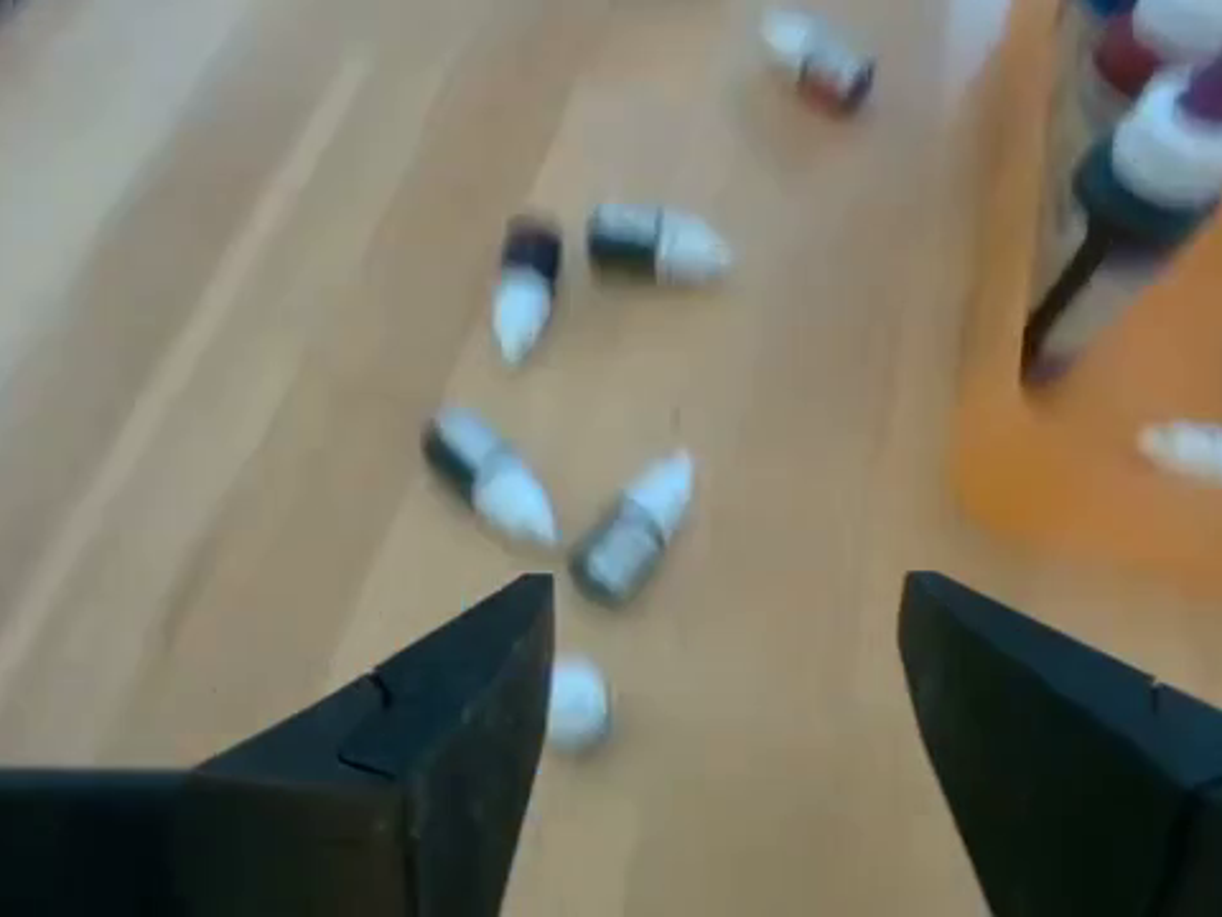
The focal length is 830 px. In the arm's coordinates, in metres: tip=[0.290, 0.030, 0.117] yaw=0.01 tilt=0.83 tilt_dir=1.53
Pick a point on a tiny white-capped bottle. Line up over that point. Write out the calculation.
Tiny white-capped bottle: pixel (474, 459)
Where the gripper would land: (647, 754)
Gap right in the image: about -0.050 m
Gap up in the image: about 0.078 m
Image right, in the arm's axes = (cos(yaw), sin(yaw)) = (cos(0.01), sin(0.01)) = (1.000, 0.010)
Image up, in the arm's axes = (-sin(yaw), cos(yaw)) = (-0.010, 1.000)
Move = gap right * image right + gap up * image up = -0.050 * (1.000, 0.010) + 0.078 * (-0.010, 1.000) = (-0.051, 0.077) m
Target = tip + move = (0.290, 0.030) + (-0.051, 0.077) = (0.239, 0.107) m
Length of the move = sqrt((-0.051)^2 + 0.077^2) = 0.092 m
Lined up before the move (within 0.02 m)? 0.092 >= 0.02, so no
